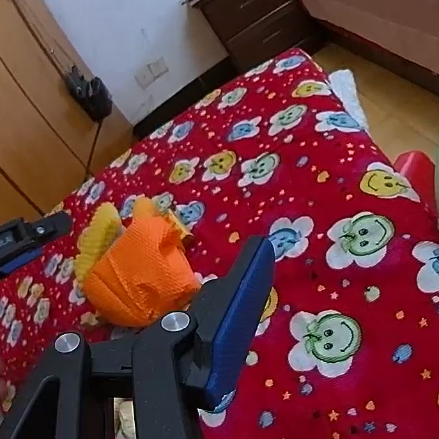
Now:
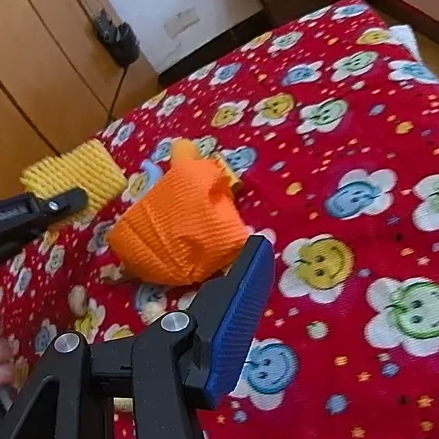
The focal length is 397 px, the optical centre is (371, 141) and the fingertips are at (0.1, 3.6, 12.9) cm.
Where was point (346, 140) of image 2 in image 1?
[276, 191]
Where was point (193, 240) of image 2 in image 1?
[149, 287]
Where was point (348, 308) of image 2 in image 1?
[274, 338]
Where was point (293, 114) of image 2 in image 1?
[235, 169]
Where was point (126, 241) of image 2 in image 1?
[97, 290]
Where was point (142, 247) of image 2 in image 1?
[110, 295]
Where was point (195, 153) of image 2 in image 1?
[154, 209]
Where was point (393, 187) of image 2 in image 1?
[310, 232]
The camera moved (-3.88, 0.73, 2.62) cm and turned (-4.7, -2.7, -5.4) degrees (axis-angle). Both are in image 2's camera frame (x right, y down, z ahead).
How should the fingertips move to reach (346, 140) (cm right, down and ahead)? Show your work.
Same point in image 1: (276, 191)
Lens distortion: small
Corrected for the turn = (276, 191) rotated by (4.7, 2.7, 5.4) degrees = (293, 150)
Disparity in x = 293 − 346 = -53 px
Pixels from centre = 293 − 371 = -78 px
Depth = (focal length × move right − pixels from centre × move ahead) ÷ disparity = (397 × (-3.88) − (-78) × 2.62) ÷ (-53) = (-1540.36 − (-204.36)) ÷ (-53) = -1336 ÷ (-53) = 25.2 cm
Right of the camera = (x − centre x) × depth ÷ focal length = (346 − 371) × 25.2 ÷ 397 = -1.6 cm
Down from the camera = (y − centre y) × depth ÷ focal length = (140 − 141) × 25.2 ÷ 397 = -0.1 cm
From the fingertips = (right, down, depth) − fingertips = (-1.6, -0.1, 25.2) − (0.1, 3.6, 12.9) = (-1.7, -3.7, 12.3) cm
Would closing now pinch that exact spot? no
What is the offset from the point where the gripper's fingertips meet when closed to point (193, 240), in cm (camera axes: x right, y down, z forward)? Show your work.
Same point in image 1: (149, 287)
Lens distortion: too large to triangulate
Depth by eye ≈ 18.9 cm
Right of the camera ≈ -9.4 cm
Down from the camera ≈ 5.2 cm
From the fingertips = (right, down, depth) − fingertips = (-9.4, 5.2, 18.9) − (0.1, 3.6, 12.9) = (-9.5, 1.6, 6.0) cm
Would closing now pinch that exact spot? no
